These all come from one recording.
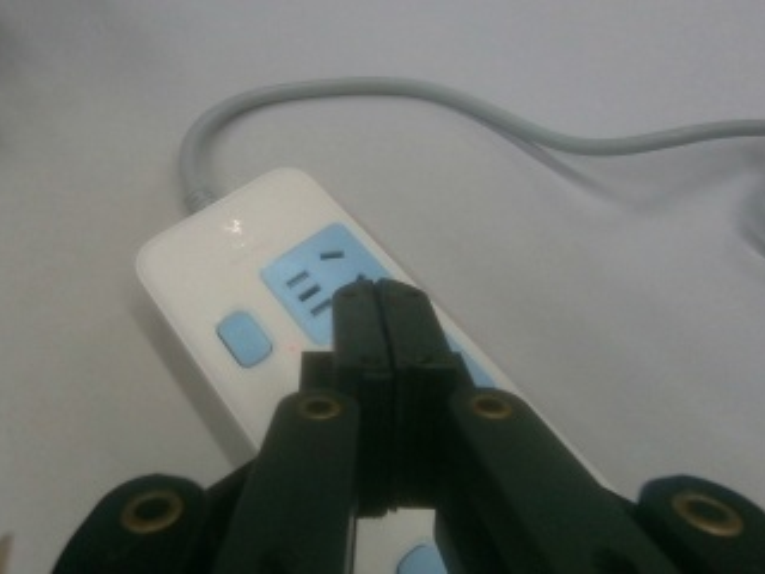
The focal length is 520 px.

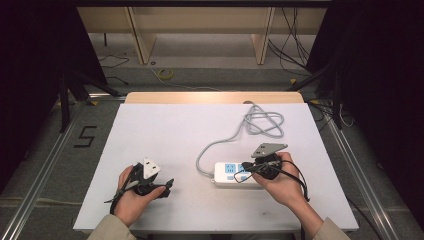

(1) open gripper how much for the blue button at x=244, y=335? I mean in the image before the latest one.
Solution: 0.011m
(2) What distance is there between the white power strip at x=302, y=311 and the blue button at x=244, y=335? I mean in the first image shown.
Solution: 0.019m
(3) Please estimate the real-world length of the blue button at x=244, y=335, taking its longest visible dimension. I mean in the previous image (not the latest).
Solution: 0.017m
